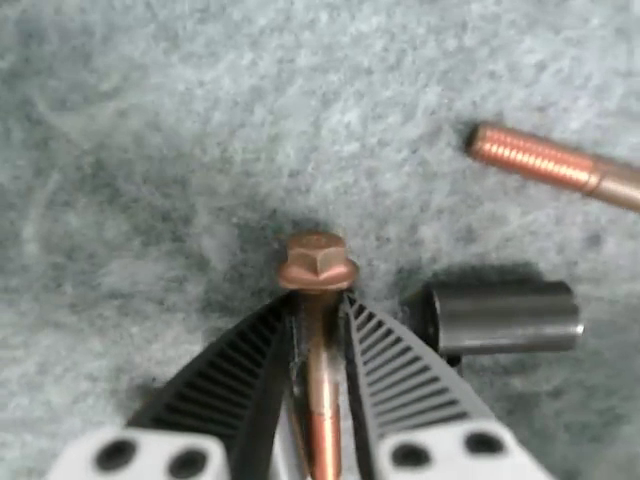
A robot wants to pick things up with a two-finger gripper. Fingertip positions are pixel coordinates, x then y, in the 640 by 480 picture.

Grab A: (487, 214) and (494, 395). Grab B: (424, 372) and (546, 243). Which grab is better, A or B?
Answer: A

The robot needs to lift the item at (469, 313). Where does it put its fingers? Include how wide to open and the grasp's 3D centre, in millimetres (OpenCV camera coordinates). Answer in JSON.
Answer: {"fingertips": [[490, 237], [490, 378]], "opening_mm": 39, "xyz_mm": [43, 18, 114]}

